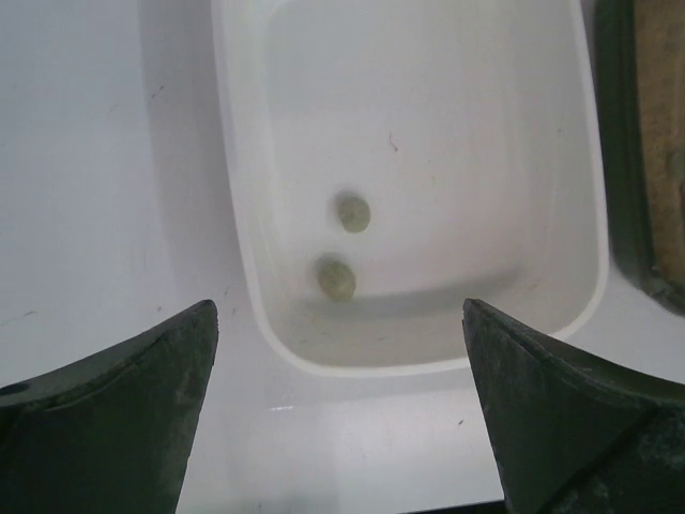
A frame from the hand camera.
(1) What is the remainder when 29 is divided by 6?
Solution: The remainder is 5.
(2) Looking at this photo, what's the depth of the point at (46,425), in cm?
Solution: Approximately 6.4 cm.
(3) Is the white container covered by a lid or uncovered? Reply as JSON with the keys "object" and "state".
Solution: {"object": "white container", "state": "uncovered"}
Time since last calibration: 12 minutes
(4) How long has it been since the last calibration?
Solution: 12 minutes
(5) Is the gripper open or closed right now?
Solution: The gripper is open.
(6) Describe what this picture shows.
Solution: Two dark gripper fingers frame a white plastic container holding two small, round, greenish objects, on a pale surface with part of a brown and dark green item at the right edge.
